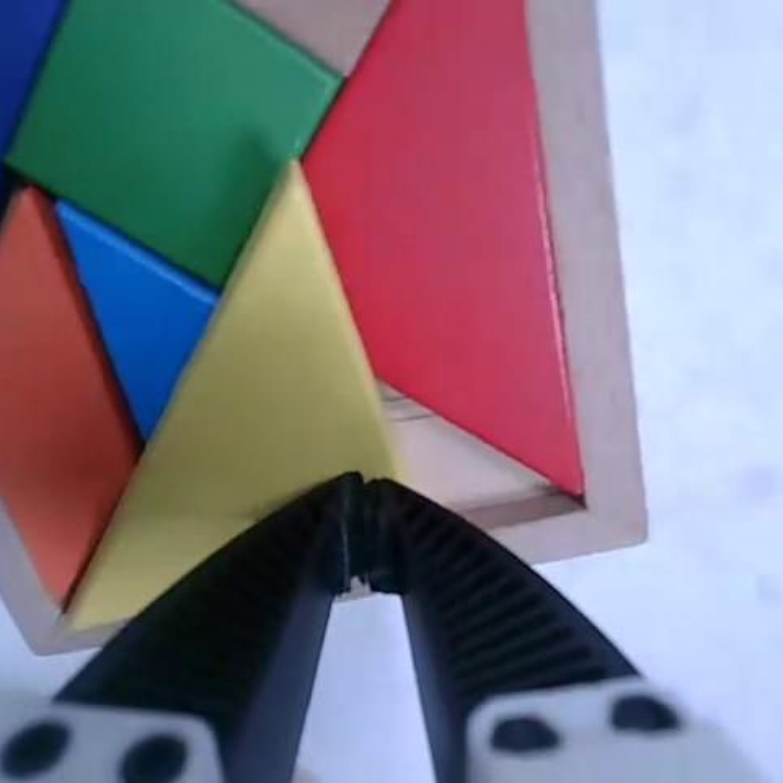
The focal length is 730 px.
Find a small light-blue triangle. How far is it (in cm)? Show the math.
Pixel: (137, 312)
Edges: (98, 322), (198, 282)
Apparent size = sqrt((198 - 98)**2 + (322 - 282)**2) = 108 px
Real size ~ 1.7 cm
Depth = focal length * real size / apparent size = 730 * 1.7 / 108 = 11.5 cm
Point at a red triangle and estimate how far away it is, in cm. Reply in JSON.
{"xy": [447, 229], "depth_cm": 10.7}
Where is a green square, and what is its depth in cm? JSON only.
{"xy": [170, 132], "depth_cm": 10.0}
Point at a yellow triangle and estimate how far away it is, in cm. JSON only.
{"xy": [268, 424], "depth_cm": 11.9}
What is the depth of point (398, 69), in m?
0.10
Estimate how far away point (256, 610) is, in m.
0.10
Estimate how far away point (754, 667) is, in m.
0.15
